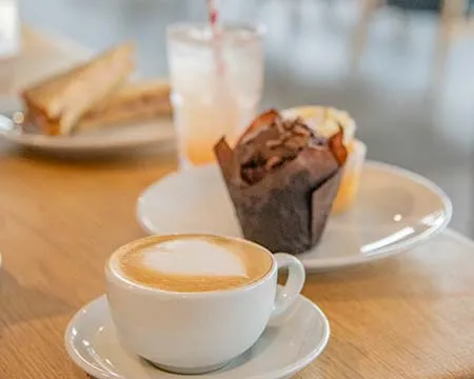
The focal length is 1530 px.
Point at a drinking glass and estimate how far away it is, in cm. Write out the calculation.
Location: (213, 84)
Edge pixels: (198, 164), (224, 24)
Size in pixels = sqrt((224 - 198)**2 + (164 - 24)**2) = 142 px
Real size ~ 12.1 cm
Distance = focal length * real size / size in pixels = 1530 * 12.1 / 142 = 130.4 cm
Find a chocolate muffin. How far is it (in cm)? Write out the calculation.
Location: (282, 181)
Edge pixels: (273, 110), (291, 253)
Size in pixels = sqrt((291 - 273)**2 + (253 - 110)**2) = 144 px
Real size ~ 10.1 cm
Distance = focal length * real size / size in pixels = 1530 * 10.1 / 144 = 107.3 cm
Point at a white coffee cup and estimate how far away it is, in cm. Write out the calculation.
Location: (198, 316)
Edge pixels: (118, 331), (295, 299)
Size in pixels = sqrt((295 - 118)**2 + (331 - 299)**2) = 180 px
Real size ~ 10.5 cm
Distance = focal length * real size / size in pixels = 1530 * 10.5 / 180 = 89.2 cm
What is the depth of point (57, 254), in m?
1.10
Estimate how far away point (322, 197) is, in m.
1.07
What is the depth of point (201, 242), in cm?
94.5
